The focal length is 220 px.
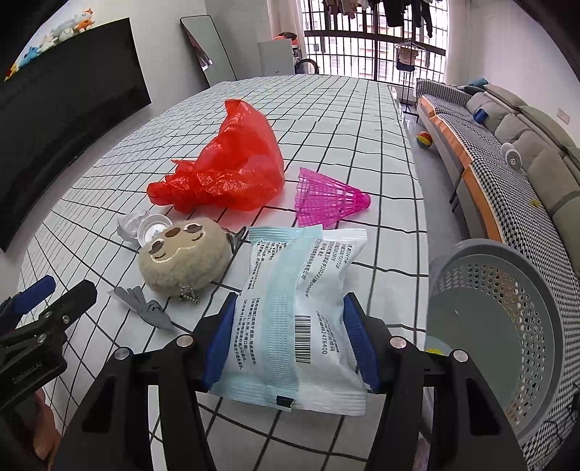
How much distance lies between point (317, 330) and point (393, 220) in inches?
6.08

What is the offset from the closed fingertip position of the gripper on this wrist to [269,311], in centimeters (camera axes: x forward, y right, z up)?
(-3.4, -1.1, 0.8)

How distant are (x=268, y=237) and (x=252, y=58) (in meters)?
2.436

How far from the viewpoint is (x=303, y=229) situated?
0.133 metres

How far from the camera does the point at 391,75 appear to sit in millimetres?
2569

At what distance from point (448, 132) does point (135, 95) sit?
87.03 inches

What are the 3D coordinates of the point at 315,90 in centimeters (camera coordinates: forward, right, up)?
(54.6, 7.5, 47.1)

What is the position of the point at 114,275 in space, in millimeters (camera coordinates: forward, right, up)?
(189, -195, -31)

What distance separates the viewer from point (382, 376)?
2.38 inches

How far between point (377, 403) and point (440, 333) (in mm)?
338

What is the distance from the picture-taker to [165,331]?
5.92 inches

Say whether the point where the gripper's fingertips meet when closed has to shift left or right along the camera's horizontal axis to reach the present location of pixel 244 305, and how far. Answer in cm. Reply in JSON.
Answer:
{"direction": "left", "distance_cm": 2.3}

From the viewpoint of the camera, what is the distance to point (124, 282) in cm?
18.2

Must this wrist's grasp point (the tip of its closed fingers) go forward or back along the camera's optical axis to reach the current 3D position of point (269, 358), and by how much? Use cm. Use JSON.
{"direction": "back", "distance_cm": 4.5}

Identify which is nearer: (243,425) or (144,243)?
(243,425)

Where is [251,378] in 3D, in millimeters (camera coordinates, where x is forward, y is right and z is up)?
(85, -17, -58)

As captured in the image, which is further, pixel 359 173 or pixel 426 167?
pixel 426 167

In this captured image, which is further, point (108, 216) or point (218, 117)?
point (218, 117)

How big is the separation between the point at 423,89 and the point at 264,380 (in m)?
2.886

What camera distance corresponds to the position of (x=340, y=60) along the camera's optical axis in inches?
104.66

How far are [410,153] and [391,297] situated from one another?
24.7 cm

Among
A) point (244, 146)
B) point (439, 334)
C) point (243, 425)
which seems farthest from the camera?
point (439, 334)

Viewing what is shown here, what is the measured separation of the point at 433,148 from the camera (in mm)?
1746

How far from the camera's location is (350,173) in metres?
0.251

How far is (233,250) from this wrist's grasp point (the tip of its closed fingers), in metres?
0.088

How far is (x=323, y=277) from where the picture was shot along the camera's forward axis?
0.108 metres

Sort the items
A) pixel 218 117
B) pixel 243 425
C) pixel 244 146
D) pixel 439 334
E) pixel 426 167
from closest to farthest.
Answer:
pixel 243 425, pixel 244 146, pixel 439 334, pixel 218 117, pixel 426 167
